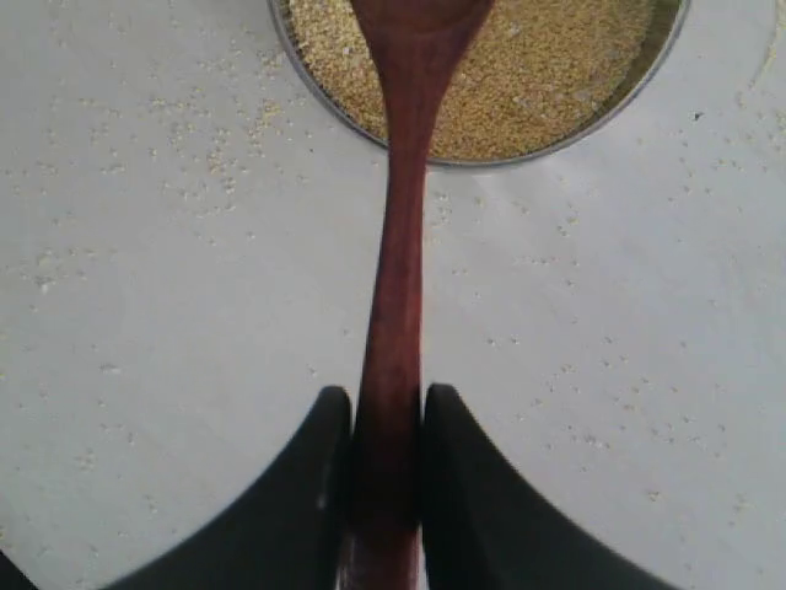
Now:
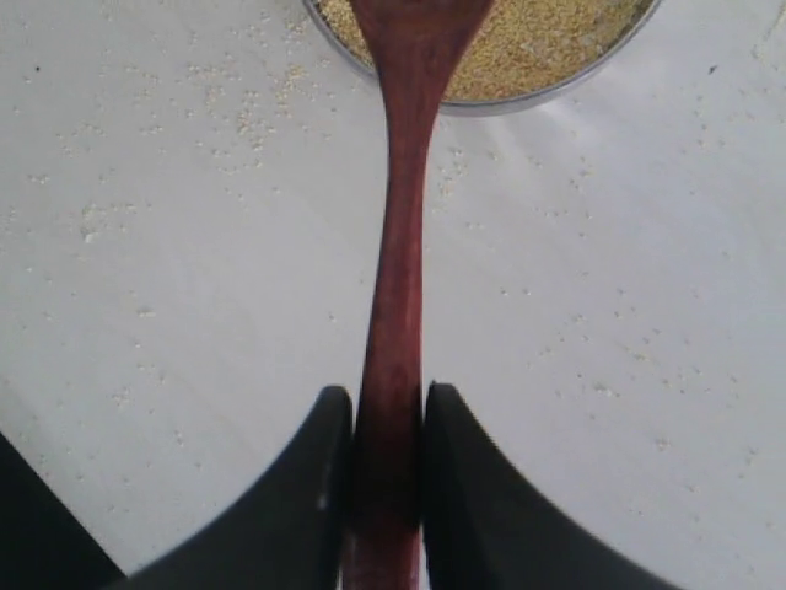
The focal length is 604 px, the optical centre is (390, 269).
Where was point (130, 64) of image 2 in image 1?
[88, 99]
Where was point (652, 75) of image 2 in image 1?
[640, 121]
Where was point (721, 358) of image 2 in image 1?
[708, 407]
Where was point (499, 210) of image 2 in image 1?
[485, 258]
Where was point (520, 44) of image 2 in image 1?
[512, 97]
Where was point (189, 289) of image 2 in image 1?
[157, 341]
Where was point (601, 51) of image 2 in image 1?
[596, 107]
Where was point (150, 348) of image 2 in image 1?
[114, 405]
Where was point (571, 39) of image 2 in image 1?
[565, 95]
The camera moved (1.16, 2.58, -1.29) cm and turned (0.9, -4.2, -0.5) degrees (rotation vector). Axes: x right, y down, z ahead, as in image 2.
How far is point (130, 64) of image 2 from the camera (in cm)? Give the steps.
Match in image 1: (88, 99)
Lens distortion: small
With the camera's turn undone = (88, 99) rotated by (-0.9, 4.2, 0.5) degrees = (144, 112)
Disparity in y = 112 - 64 = 48 px
Pixels from centre = 112 - 269 = -157 px
Depth = (focal length * move down - pixels from centre * move ahead) / disparity = (604 * 2.58 - (-157) * (-1.29)) / 48 = (1558.32 - 202.53) / 48 = 1355.79 / 48 = 28.2 cm
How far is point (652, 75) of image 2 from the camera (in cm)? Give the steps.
Match in image 1: (640, 121)
Lens distortion: small
With the camera's turn undone = (640, 121) rotated by (-0.9, 4.2, 0.5) degrees = (694, 129)
Disparity in y = 129 - 75 = 54 px
Pixels from centre = 129 - 269 = -140 px
Depth = (focal length * move down - pixels from centre * move ahead) / disparity = (604 * 2.58 - (-140) * (-1.29)) / 54 = (1558.32 - 180.6) / 54 = 1377.72 / 54 = 25.5 cm
